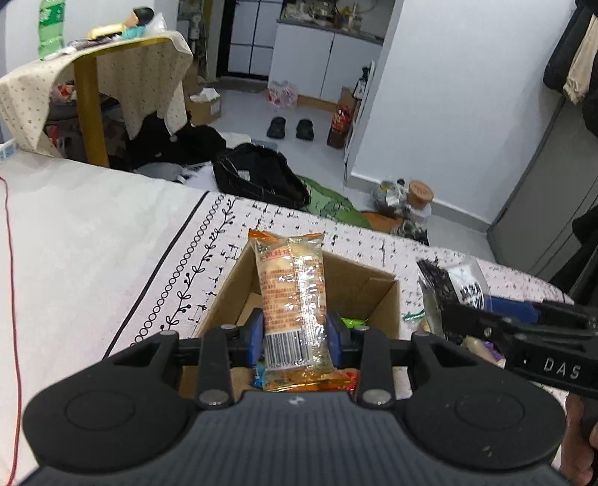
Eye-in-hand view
Figure out whether the surface at (57, 249) or the surface at (259, 59) is nearer the camera.
the surface at (57, 249)
Figure out whether the surface at (441, 359) or the surface at (243, 65) is nearer the camera.
the surface at (441, 359)
Figure out whether the surface at (66, 282) or the surface at (142, 209) is nearer the camera.
the surface at (66, 282)
Is the surface at (240, 48) more distant from the camera than 4 meters?
no
